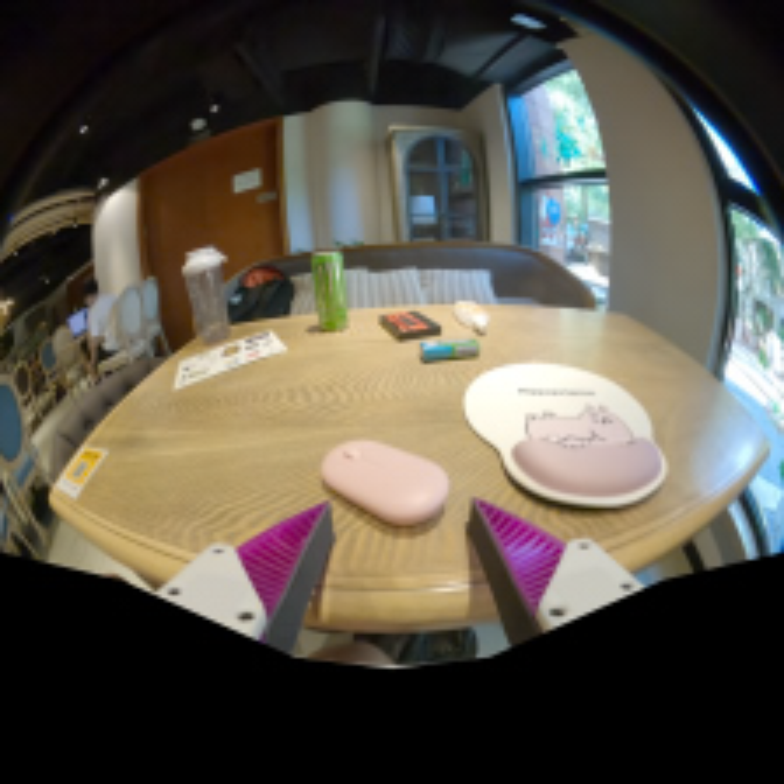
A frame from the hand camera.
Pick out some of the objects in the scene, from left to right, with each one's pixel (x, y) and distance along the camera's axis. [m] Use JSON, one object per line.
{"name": "white chair", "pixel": [152, 313], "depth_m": 2.342}
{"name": "small white object", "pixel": [197, 260], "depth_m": 0.492}
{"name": "small white object", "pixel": [215, 586], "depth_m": 0.068}
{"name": "small white object", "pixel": [250, 180], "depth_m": 2.290}
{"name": "white paper sheet", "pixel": [260, 344], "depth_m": 0.535}
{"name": "black backpack", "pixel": [271, 299], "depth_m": 1.311}
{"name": "green can", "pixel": [327, 267], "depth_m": 0.501}
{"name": "striped cushion", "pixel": [365, 288], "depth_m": 1.296}
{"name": "pink computer mouse", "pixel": [397, 488], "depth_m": 0.201}
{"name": "striped cushion", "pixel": [439, 285], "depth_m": 1.316}
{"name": "small white object", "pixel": [470, 313], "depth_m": 0.545}
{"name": "cat mouse pad", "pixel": [572, 435], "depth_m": 0.253}
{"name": "small white object", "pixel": [586, 579], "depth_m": 0.067}

